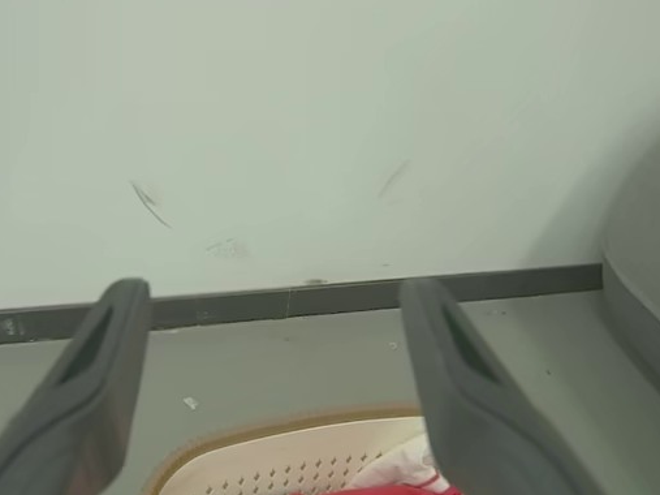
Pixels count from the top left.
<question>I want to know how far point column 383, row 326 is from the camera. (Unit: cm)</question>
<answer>78.4 cm</answer>
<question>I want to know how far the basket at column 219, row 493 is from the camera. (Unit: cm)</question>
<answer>46.7 cm</answer>
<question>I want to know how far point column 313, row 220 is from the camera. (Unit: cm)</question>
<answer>69.7 cm</answer>
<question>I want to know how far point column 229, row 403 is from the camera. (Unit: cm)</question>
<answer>66.3 cm</answer>
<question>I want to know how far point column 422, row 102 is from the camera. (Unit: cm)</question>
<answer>63.4 cm</answer>
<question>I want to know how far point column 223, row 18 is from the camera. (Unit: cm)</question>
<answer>52.7 cm</answer>
